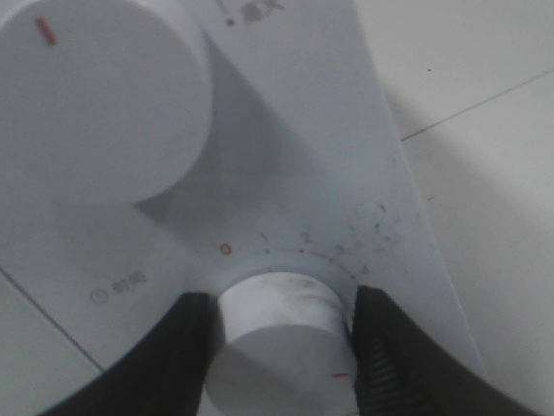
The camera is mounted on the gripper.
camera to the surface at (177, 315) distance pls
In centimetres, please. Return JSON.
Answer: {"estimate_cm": 10.1}
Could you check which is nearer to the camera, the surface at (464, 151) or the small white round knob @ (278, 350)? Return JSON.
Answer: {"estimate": "small white round knob @ (278, 350)"}
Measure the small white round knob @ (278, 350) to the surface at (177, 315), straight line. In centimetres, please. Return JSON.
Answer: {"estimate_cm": 2.4}
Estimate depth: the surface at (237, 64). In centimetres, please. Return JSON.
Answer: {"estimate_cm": 9.5}
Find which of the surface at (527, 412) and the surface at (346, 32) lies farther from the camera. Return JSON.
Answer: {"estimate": "surface at (346, 32)"}
